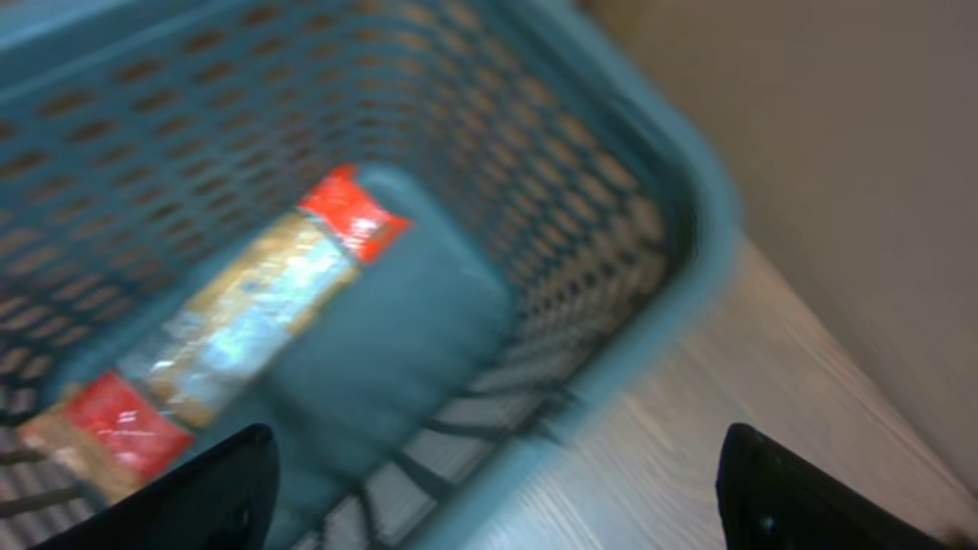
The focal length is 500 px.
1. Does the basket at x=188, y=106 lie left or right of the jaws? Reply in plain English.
left
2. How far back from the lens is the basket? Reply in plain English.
Roughly 29.0 centimeters from the viewpoint.
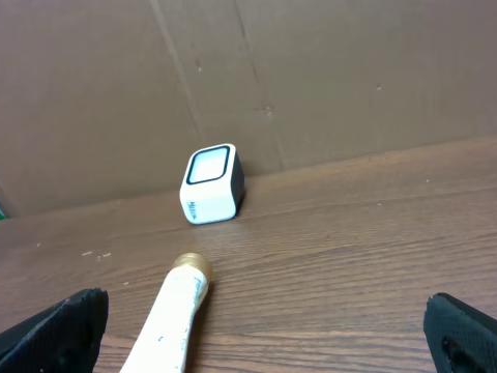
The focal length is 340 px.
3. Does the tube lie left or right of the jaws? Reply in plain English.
left
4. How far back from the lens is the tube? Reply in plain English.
Roughly 28.7 centimeters from the viewpoint.
